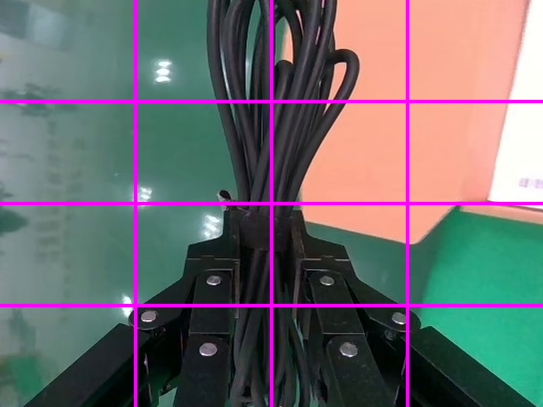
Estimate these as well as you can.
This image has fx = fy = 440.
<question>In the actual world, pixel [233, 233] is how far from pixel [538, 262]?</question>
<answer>0.318 m</answer>
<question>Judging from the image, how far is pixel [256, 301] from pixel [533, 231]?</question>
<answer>0.307 m</answer>
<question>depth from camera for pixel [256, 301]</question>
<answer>0.150 m</answer>
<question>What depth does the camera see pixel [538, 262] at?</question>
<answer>0.364 m</answer>
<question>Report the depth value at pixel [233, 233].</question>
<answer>0.146 m</answer>
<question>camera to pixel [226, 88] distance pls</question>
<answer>0.147 m</answer>
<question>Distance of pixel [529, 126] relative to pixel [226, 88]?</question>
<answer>0.318 m</answer>
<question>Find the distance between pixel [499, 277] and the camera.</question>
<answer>0.384 m</answer>
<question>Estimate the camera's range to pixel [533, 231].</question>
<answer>0.367 m</answer>
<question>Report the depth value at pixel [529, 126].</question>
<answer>0.371 m</answer>
